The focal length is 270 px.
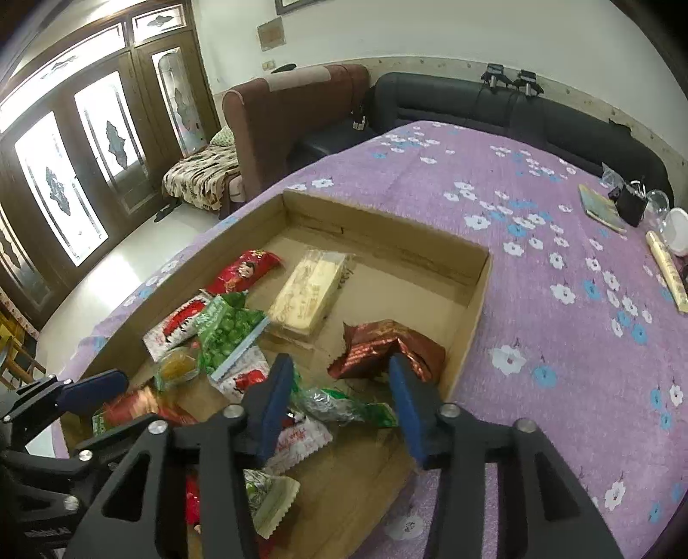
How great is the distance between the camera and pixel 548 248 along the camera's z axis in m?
0.204

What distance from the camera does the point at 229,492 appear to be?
0.145ft

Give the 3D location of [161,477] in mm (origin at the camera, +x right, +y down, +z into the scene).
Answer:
(-47, 48, 43)

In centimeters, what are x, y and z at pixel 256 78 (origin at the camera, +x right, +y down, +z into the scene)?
(-39.8, -98.9, 88.8)

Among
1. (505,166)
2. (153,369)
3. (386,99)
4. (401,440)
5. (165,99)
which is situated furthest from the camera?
(165,99)

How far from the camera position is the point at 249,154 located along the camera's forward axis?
1.083 metres

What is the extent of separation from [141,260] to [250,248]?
2.169 meters

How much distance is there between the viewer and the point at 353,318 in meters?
0.179

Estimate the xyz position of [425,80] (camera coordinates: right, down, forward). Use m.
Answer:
(0.451, -1.146, 1.042)

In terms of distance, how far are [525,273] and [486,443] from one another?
0.183 meters

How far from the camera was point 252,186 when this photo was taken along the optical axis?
4.111 feet

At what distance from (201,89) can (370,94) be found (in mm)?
2243

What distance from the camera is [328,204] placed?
22.5cm

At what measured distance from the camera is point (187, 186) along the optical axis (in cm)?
167.8

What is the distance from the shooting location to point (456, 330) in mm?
165

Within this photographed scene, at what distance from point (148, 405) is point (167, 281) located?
10.3 centimetres

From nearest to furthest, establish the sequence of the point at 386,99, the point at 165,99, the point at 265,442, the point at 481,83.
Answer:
1. the point at 265,442
2. the point at 481,83
3. the point at 386,99
4. the point at 165,99

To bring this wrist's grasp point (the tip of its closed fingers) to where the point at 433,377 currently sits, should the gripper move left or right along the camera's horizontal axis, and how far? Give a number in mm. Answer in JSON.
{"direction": "right", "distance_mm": 44}

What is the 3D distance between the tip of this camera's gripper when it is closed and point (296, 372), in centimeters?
4.0

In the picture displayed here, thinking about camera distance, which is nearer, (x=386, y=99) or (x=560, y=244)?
(x=560, y=244)

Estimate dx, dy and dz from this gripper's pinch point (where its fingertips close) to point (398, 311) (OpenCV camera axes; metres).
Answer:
(0.038, -0.022, 0.050)

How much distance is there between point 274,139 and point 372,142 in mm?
914

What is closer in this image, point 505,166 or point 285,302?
point 285,302

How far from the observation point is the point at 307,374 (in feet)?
0.509

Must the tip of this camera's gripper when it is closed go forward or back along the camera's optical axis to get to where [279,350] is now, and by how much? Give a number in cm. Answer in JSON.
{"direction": "forward", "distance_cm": 3.8}

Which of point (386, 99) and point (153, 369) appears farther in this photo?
point (386, 99)

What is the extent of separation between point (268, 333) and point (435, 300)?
120 mm
